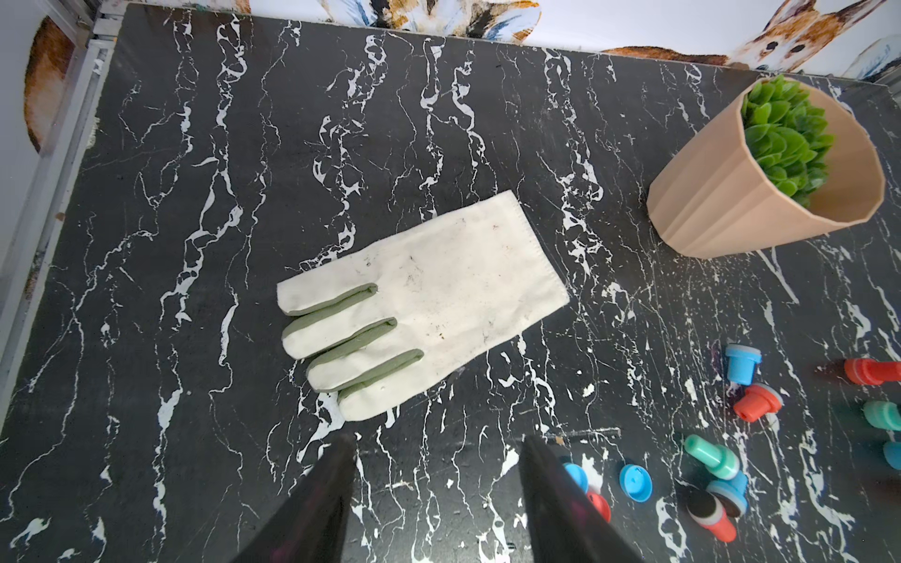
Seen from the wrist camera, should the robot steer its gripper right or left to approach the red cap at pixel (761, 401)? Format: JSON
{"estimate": "right"}

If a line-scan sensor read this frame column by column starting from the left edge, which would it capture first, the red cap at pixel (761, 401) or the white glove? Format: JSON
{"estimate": "the white glove"}

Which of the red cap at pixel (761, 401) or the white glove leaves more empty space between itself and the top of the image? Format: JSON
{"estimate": "the red cap"}

